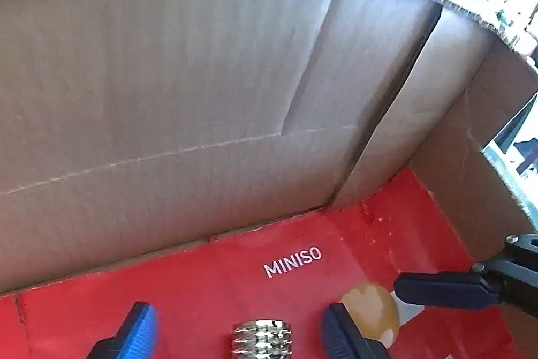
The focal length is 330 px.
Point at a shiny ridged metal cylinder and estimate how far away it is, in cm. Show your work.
Position in the image: (259, 356)
Endpoints: (231, 356), (292, 356)
Span in pixels = 292 − 231 = 61 px
Real span ≈ 2.4 cm
Depth = focal length × real span ÷ span in pixels = 330 × 2.4 ÷ 61 = 13.0 cm
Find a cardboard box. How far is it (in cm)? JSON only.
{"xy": [78, 96], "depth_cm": 7.0}
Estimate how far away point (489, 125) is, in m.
0.136
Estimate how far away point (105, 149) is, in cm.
9.0
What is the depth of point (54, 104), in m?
0.068
